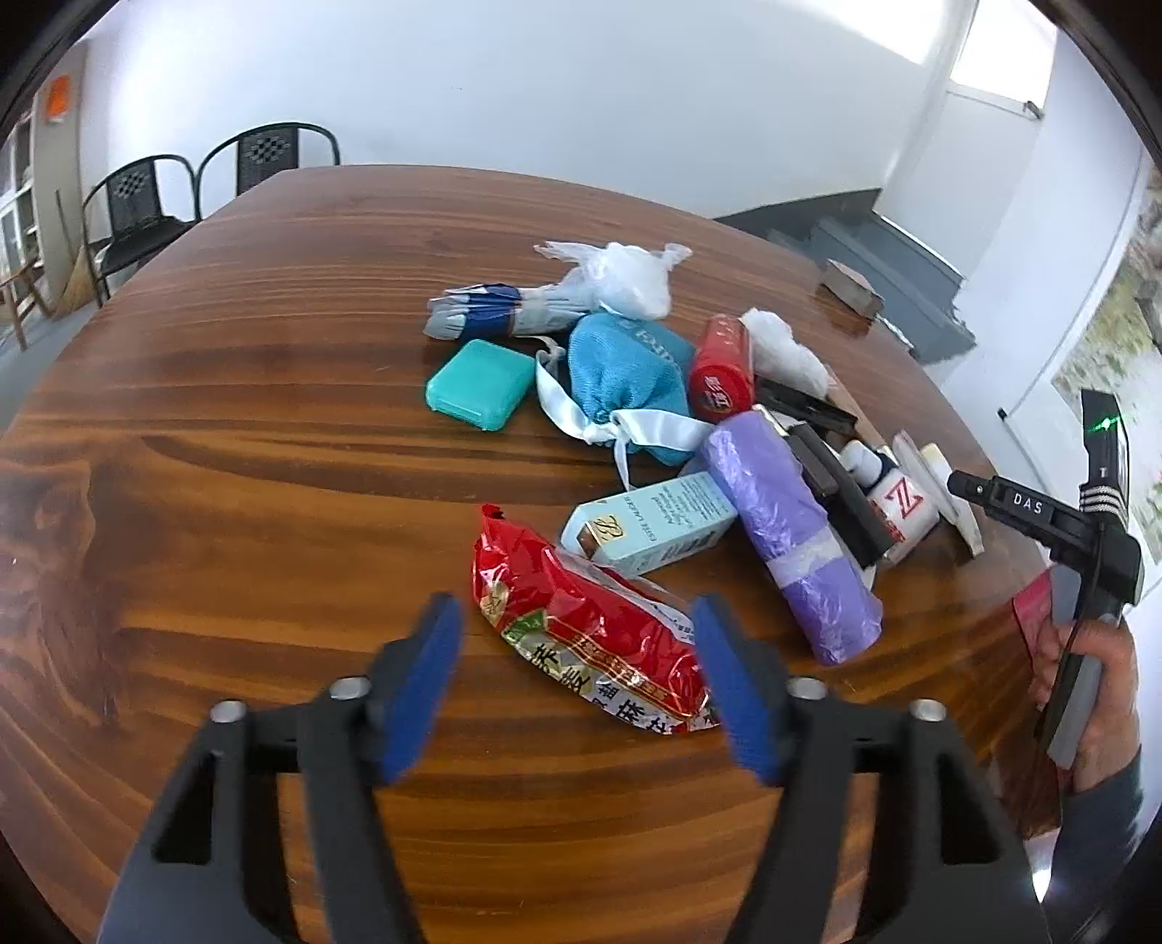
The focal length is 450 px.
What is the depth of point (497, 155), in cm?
138.0
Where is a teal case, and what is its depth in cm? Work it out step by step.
Location: (481, 385)
Edges: (442, 367), (521, 399)
Apparent size = √((521 − 442)² + (399 − 367)²) = 85 px
Actual size ≈ 4.0 cm
Distance = focal length × actual size / apparent size = 450 × 4.0 / 85 = 21.2 cm
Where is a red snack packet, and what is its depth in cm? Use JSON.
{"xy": [611, 637], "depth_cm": 12.1}
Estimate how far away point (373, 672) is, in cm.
7.6
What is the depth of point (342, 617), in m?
0.131
